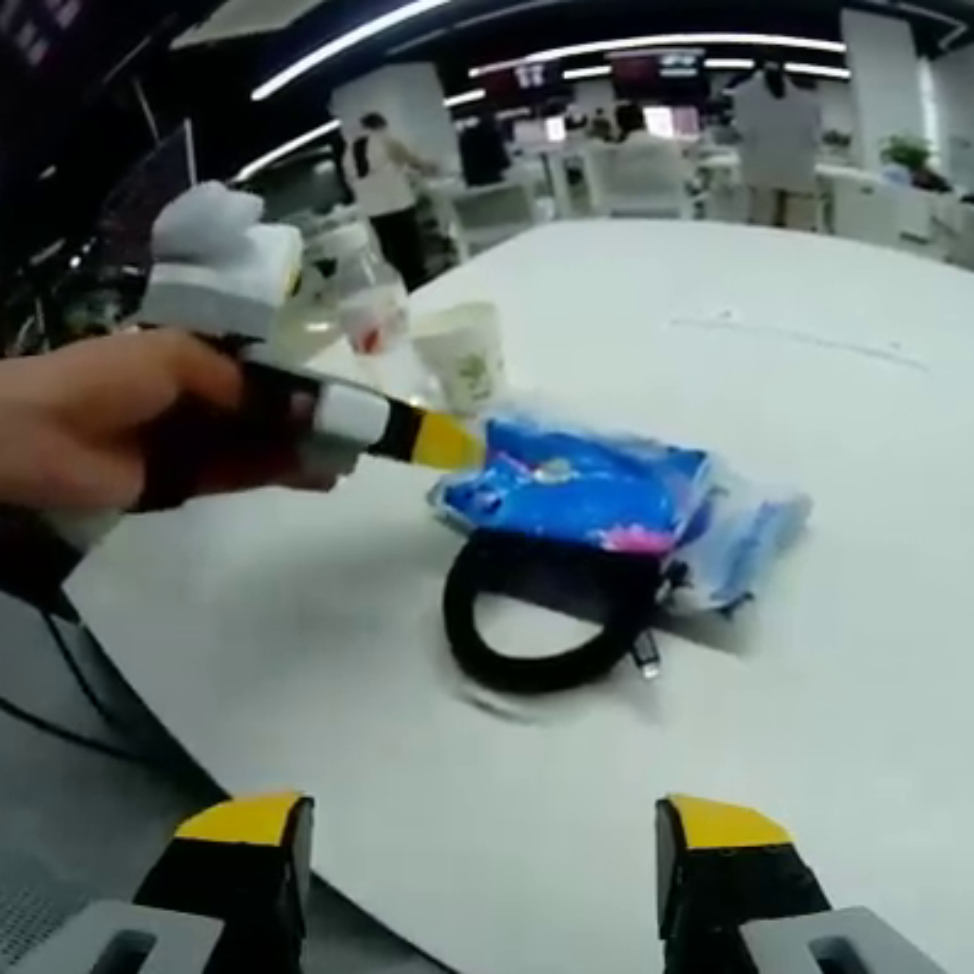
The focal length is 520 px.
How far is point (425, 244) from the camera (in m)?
3.010
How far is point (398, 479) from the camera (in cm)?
39.2
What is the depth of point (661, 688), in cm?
22.2
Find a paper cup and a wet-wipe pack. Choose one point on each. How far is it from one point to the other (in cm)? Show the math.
Paper cup: at (455, 342), depth ≈ 37.7 cm
Wet-wipe pack: at (558, 482), depth ≈ 27.8 cm
Gap in the image plane ≈ 13.8 cm
Depth gap = 37.7 - 27.8 = 9.9 cm
Distance = sqrt(gap in the image plane^2 + depth gap^2) = sqrt(13.8^2 + 9.9^2) = 17.0 cm
